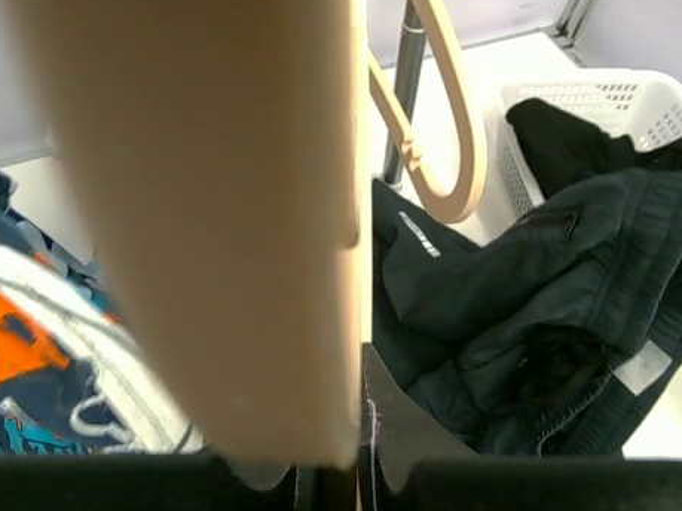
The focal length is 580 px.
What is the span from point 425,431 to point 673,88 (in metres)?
0.807

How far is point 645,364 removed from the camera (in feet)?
1.215

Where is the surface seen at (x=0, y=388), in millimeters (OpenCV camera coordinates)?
(-109, 43, 183)

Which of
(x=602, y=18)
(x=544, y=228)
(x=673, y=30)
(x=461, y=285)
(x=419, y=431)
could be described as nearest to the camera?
(x=419, y=431)

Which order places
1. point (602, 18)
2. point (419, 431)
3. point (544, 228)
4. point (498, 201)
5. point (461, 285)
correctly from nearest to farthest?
1. point (419, 431)
2. point (544, 228)
3. point (461, 285)
4. point (498, 201)
5. point (602, 18)

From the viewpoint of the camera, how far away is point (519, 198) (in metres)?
0.687

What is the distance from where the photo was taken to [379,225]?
25.89 inches

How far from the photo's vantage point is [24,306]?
16.4 cm

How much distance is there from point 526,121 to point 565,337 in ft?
1.040

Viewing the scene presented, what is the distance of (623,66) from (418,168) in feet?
2.476

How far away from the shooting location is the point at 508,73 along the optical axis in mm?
887

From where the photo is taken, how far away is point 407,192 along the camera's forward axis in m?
0.696

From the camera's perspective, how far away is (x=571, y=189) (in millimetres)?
379

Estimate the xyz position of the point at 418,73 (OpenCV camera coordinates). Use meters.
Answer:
(0.072, -0.169, 0.545)

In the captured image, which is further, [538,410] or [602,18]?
[602,18]

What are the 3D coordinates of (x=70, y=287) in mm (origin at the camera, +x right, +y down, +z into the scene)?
(-79, 9, 169)

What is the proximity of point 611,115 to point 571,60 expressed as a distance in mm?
223

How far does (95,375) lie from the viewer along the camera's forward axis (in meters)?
0.164

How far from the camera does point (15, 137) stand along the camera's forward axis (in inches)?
27.32

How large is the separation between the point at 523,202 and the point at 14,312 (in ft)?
1.914

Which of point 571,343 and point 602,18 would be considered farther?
point 602,18

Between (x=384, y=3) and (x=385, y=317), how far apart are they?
0.441 meters

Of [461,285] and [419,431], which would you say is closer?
[419,431]
